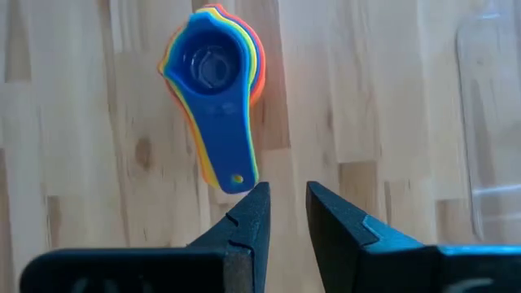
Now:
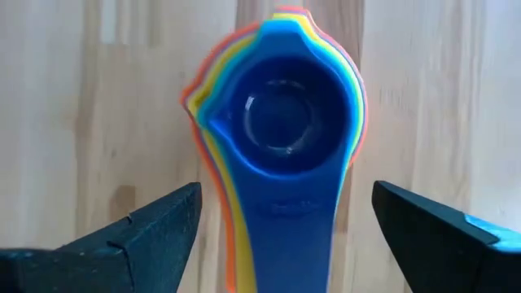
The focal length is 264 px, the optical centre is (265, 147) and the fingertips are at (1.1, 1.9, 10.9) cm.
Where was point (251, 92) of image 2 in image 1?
[193, 55]
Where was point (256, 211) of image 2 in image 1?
[201, 116]
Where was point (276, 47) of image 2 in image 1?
[197, 27]
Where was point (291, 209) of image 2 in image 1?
[219, 112]
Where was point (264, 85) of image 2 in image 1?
[200, 50]
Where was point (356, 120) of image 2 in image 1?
[248, 60]
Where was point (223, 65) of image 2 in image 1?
[173, 43]
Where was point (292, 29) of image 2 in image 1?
[204, 16]
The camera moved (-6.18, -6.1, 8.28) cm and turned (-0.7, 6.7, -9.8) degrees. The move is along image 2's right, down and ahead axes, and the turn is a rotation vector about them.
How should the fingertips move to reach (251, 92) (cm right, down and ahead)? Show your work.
In image 1: (193, 55)
Lens distortion: small
Without the rotation = (193, 55) rotated by (0.7, -6.7, 9.8) degrees = (176, 34)
Shift in x = 176 - 251 = -75 px
Pixels from centre = 176 - 265 = -89 px
Depth = (focal length × move right - pixels from centre × move ahead) / shift = (264 × (-6.18) - (-89) × 8.28) / (-75) = (-1631.52 - (-736.92)) / (-75) = -894.6 / (-75) = 11.9 cm
Right of the camera = (x - centre x) × depth / focal length = (251 - 265) × 11.9 / 264 = -0.6 cm
Down from the camera = (y - centre y) × depth / focal length = (92 - 147) × 11.9 / 264 = -2.5 cm
Offset = (right, down, depth) - fingertips = (-0.6, -2.5, 11.9) - (1.1, 1.9, 10.9) = (-1.7, -4.4, 1.0) cm
Would closing now pinch that exact spot? no
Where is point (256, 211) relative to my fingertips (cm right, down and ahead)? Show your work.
In image 1: (201, 116)
Lens distortion: small
Without the rotation = (201, 116) rotated by (0.7, -6.7, 9.8) degrees = (174, 98)
Shift in y = 98 - 211 = -113 px
Pixels from centre = 98 - 147 = -49 px
Depth = (focal length × move down - pixels from centre × move ahead) / shift = (264 × (-6.1) - (-49) × 8.28) / (-113) = (-1610.4 - (-405.72)) / (-113) = -1204.68 / (-113) = 10.7 cm
Right of the camera = (x - centre x) × depth / focal length = (256 - 265) × 10.7 / 264 = -0.4 cm
Down from the camera = (y - centre y) × depth / focal length = (211 - 147) × 10.7 / 264 = 2.6 cm
Offset = (right, down, depth) - fingertips = (-0.4, 2.6, 10.7) - (1.1, 1.9, 10.9) = (-1.5, 0.7, -0.2) cm
Would closing now pinch that exact spot? yes
